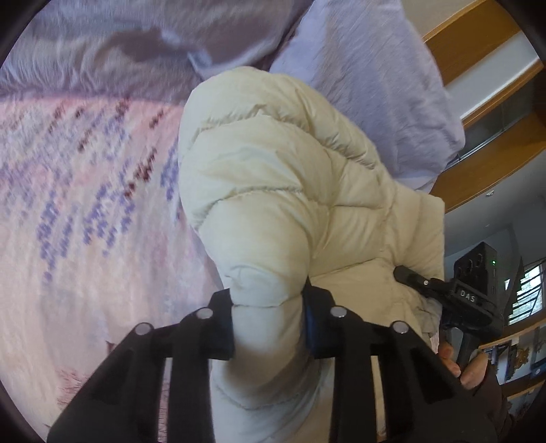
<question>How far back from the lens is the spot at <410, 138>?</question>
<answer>approximately 0.314 meters</answer>
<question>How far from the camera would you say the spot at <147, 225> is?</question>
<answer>approximately 0.144 meters</answer>
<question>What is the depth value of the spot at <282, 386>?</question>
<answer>approximately 0.077 meters</answer>
